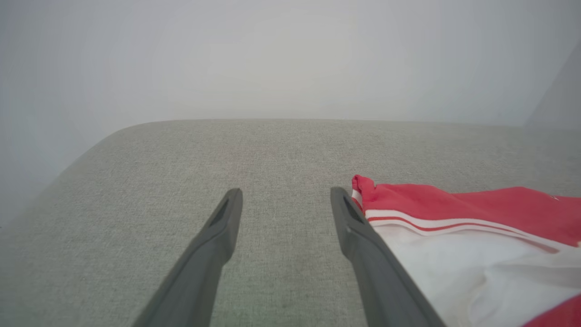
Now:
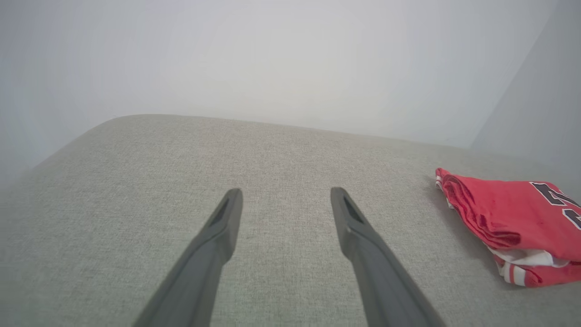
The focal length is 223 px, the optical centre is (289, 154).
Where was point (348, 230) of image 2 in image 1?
on the gripper
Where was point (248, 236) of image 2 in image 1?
[283, 304]
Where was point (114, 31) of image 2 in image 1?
[108, 32]
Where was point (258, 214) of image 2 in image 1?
[294, 264]
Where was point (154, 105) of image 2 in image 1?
[162, 109]
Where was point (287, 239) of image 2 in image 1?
[339, 305]
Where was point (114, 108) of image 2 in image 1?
[123, 116]
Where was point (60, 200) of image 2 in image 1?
[47, 254]
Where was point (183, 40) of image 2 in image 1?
[183, 31]
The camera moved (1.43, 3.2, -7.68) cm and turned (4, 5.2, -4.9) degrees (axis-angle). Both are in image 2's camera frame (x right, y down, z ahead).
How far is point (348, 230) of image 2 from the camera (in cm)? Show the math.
In image 1: it moves with the camera, so can't triangulate
Estimated depth ≈ 8.0 cm
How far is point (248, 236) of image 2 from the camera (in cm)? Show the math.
In image 1: (283, 304)
Lens distortion: small
With the camera's turn undone = (283, 304) rotated by (-4, -5.2, 4.9) degrees = (247, 327)
Disparity in y = 327 - 236 = 91 px
Pixels from centre = 327 - 154 = 173 px
Depth = (focal length * move down - pixels from centre * move ahead) / disparity = (223 * 3.2 - 173 * (-7.68)) / 91 = (713.6 - (-1328.64)) / 91 = 2042.24 / 91 = 22.4 cm
